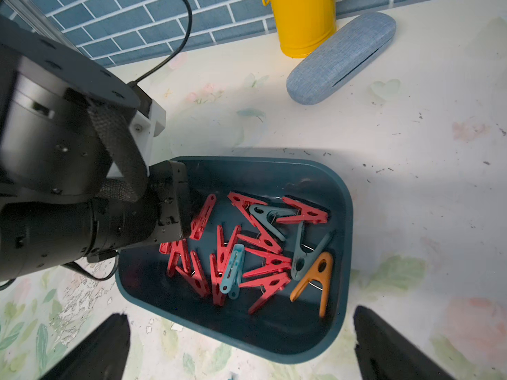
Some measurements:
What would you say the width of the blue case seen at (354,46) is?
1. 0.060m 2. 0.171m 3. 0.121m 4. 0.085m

1

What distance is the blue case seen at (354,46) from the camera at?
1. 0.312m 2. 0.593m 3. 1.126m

1

